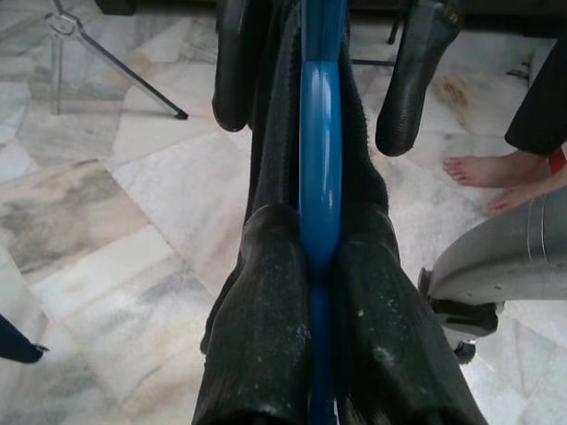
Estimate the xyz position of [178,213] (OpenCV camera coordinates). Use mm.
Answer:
(-270, 4, 943)

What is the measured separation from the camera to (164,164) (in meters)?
1.03

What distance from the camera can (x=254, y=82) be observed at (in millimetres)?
141

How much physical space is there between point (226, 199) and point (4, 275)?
558 millimetres

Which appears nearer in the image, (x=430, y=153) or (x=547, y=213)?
(x=547, y=213)

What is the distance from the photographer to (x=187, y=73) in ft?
4.02

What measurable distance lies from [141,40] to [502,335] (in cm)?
143.3

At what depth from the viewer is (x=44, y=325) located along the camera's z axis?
2.631ft

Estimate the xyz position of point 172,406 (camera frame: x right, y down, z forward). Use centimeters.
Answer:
(-21.8, 38.1, 71.8)

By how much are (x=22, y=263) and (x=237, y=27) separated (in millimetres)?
989

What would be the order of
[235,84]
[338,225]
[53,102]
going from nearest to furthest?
[338,225] < [235,84] < [53,102]

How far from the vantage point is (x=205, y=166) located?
1.02 meters

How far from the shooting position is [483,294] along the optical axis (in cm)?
37.2

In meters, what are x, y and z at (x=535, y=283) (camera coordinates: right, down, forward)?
(0.217, 0.061, 0.316)

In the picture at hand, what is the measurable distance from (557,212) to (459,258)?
109mm

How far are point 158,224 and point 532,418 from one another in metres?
0.90

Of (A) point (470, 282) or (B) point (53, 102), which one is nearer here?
(A) point (470, 282)

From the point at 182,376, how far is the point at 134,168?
1.882 ft

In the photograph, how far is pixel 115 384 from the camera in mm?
738

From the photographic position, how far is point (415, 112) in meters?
0.12

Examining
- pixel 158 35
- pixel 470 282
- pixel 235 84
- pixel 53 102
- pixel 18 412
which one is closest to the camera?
pixel 235 84

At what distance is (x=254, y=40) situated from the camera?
134 mm

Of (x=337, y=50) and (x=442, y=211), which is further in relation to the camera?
(x=442, y=211)
